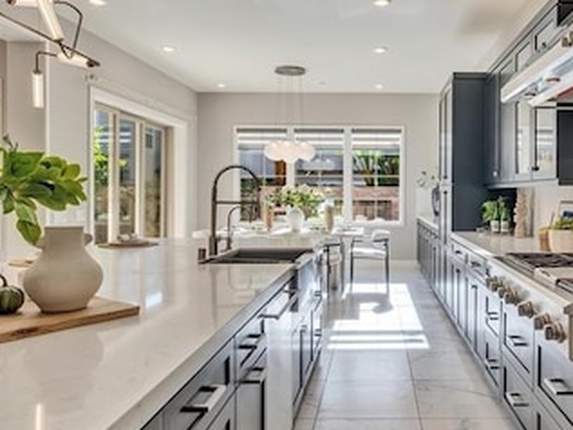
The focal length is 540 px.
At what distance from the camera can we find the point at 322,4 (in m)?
4.60

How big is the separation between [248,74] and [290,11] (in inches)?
117

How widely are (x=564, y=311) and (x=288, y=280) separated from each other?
1.23 meters

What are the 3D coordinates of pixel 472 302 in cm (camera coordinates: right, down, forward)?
(131, 62, 364)

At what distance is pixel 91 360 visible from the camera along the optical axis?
117 centimetres

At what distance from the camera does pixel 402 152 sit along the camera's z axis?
29.3 ft

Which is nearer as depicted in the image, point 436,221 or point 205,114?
point 436,221

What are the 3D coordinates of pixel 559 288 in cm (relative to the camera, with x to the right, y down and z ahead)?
(101, 27, 187)

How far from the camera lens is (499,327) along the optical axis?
2.79 metres

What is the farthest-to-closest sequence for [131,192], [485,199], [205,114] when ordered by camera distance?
[205,114]
[131,192]
[485,199]

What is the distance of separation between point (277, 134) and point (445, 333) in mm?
5598

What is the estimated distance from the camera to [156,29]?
18.8ft

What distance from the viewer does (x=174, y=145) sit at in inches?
354

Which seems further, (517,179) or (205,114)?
(205,114)

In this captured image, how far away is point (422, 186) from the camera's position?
870 cm

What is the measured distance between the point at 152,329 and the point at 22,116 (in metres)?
4.76

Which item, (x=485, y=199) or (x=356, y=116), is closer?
(x=485, y=199)

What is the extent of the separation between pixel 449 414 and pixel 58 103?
4571 mm

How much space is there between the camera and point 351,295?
6516 millimetres

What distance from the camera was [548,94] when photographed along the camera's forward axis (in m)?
2.60

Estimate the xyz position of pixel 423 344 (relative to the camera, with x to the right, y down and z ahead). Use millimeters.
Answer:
(1134, 1058, 4331)

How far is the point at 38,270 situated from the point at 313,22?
13.8 feet

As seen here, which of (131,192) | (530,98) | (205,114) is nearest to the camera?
(530,98)
